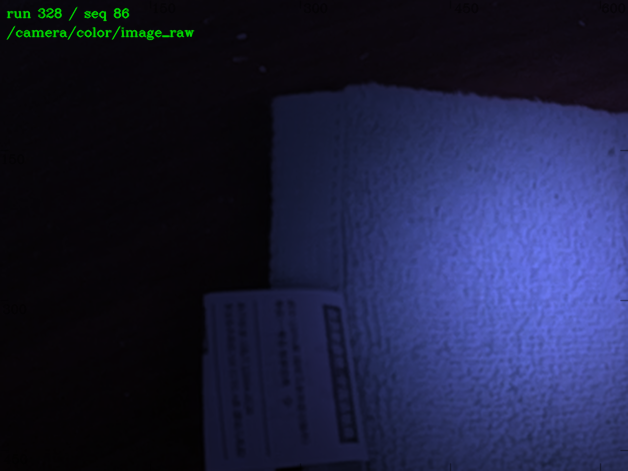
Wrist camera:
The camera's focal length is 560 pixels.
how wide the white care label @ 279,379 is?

approximately 2.8 cm

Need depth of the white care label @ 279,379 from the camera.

approximately 10.0 cm

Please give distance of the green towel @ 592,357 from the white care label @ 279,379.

approximately 6.7 cm

